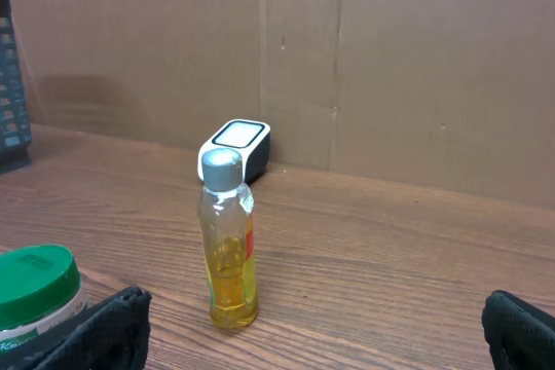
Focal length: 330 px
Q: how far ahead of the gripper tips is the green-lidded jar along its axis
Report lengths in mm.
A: 101
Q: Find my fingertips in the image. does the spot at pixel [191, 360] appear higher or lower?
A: Lower
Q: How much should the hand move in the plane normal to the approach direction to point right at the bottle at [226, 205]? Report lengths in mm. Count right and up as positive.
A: (-79, -54)
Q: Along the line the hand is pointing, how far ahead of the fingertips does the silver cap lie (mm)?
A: 166
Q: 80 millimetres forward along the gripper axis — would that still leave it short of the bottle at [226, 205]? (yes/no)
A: Yes
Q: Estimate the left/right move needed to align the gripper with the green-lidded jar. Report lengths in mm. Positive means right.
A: -195
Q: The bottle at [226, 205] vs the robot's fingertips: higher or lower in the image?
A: Higher
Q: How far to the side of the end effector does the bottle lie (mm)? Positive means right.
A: -79
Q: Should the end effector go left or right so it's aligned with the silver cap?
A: left
